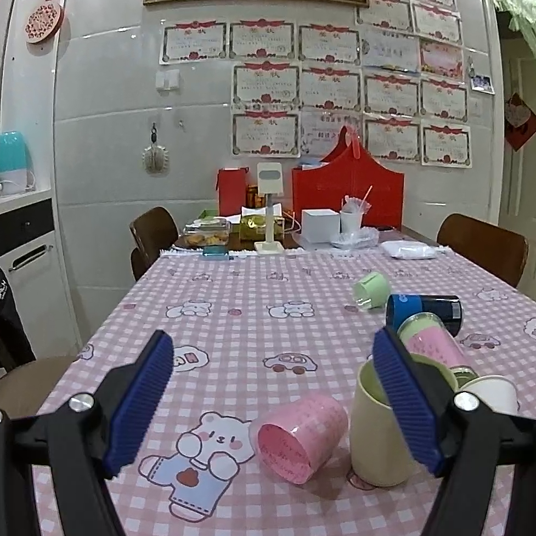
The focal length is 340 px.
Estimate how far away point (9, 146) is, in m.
1.099
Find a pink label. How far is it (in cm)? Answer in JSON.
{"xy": [434, 343], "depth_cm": 33.6}
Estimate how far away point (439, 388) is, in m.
0.078
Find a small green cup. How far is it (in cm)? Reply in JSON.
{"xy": [371, 291], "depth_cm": 54.7}
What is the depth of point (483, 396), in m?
0.241
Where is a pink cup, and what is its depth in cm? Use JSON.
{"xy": [297, 435], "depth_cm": 23.2}
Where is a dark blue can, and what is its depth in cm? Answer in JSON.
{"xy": [447, 309], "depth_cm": 43.6}
